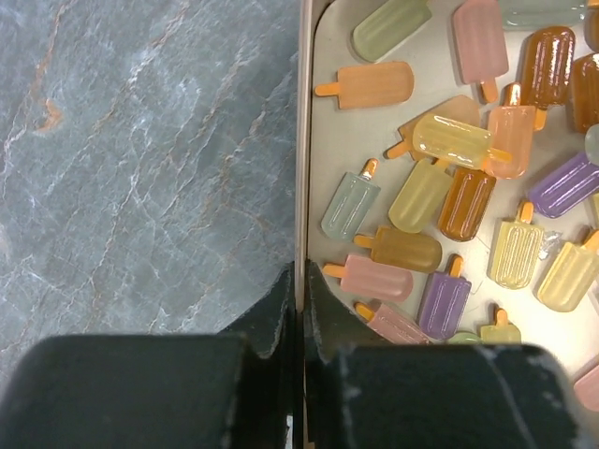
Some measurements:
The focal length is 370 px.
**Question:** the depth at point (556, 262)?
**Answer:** 14.8 cm

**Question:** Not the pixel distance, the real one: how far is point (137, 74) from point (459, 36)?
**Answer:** 14.3 cm

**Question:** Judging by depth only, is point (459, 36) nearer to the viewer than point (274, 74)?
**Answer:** yes

